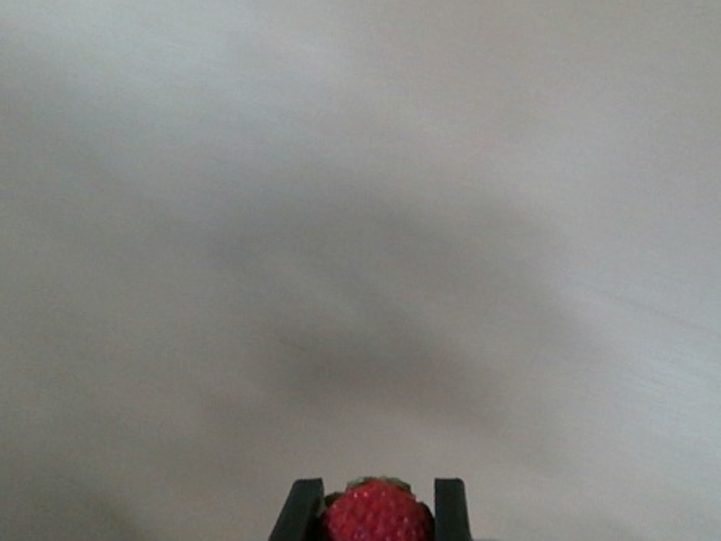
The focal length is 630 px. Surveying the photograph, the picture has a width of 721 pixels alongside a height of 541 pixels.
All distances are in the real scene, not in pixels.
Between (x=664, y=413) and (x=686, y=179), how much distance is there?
9.0cm

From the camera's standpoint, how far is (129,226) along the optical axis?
285mm

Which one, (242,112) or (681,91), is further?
(242,112)

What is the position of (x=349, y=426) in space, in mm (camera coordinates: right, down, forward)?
(-4, 65, 260)

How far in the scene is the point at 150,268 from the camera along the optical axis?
28.2cm

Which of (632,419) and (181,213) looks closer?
(632,419)

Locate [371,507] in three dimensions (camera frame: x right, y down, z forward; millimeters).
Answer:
(2, 53, 139)

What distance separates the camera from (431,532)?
137 mm

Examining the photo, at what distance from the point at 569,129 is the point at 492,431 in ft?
0.41

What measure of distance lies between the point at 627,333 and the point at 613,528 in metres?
0.08

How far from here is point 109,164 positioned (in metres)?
0.29

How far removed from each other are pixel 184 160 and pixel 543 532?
0.705 feet

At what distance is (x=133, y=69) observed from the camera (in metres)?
0.28

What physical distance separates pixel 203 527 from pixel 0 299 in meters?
0.14

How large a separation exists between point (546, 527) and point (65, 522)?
21.1 cm

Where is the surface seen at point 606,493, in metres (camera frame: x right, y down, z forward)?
(0.096, 0.087, 0.236)

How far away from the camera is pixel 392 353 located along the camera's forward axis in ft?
0.84

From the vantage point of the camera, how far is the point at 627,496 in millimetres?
234

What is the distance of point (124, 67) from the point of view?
28.6cm

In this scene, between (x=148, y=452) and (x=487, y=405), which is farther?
(x=148, y=452)

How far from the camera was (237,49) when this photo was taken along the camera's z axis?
27.4 cm
